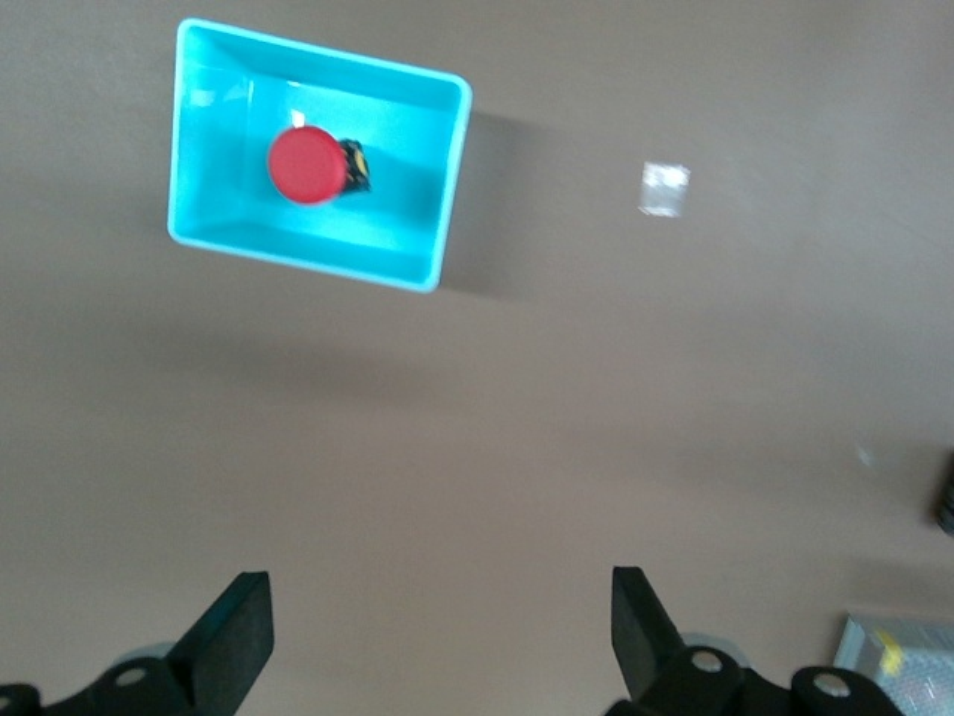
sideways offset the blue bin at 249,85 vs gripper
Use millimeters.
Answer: For the blue bin at 249,85: 130 mm to the left.
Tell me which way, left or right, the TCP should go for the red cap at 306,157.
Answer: Hmm, left.
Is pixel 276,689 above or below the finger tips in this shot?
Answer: In the shot, pixel 276,689 is below the finger tips.
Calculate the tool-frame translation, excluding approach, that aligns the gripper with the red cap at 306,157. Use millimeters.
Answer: In the tool frame, pointing the fingers straight at the red cap at 306,157 calls for a shift of 76 mm to the left and 153 mm up.
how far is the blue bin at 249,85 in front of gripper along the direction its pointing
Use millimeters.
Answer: 200 mm ahead.
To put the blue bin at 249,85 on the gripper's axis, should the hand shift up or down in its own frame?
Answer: In the gripper's own frame, the vertical direction toward the blue bin at 249,85 is up.
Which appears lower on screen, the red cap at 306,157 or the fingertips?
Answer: In the frame, the fingertips appear lower than the red cap at 306,157.
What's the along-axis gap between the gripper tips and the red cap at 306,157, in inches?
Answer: About 5.2 in along the axis.
